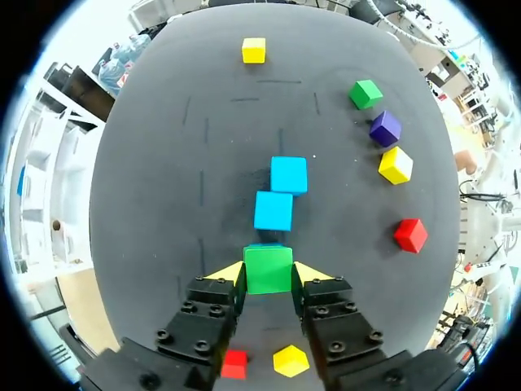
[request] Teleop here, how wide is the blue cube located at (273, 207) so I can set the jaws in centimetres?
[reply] roughly 3.0 cm
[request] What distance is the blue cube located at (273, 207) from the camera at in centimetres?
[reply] roughly 13.8 cm
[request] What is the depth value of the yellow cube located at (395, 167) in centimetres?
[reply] roughly 14.6 cm
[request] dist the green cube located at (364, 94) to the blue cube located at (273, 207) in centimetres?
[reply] roughly 17.8 cm
